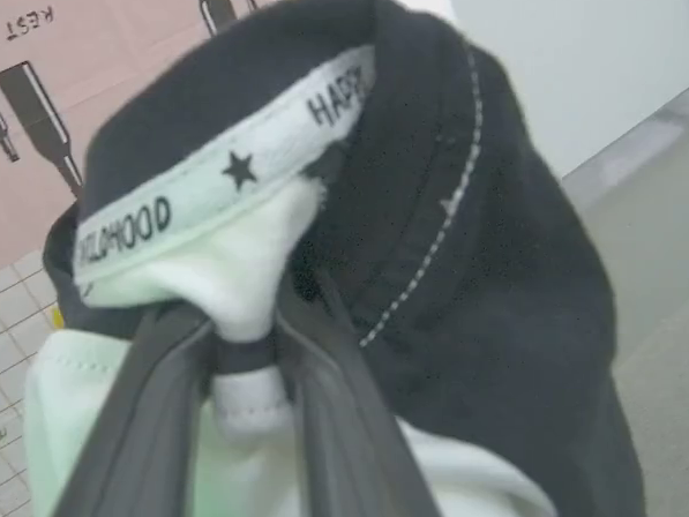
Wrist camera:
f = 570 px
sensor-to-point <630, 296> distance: 1.3 metres
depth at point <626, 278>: 1.3 metres
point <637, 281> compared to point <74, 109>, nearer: point <74, 109>
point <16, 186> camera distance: 0.7 metres
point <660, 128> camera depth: 1.7 metres
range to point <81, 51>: 0.6 metres
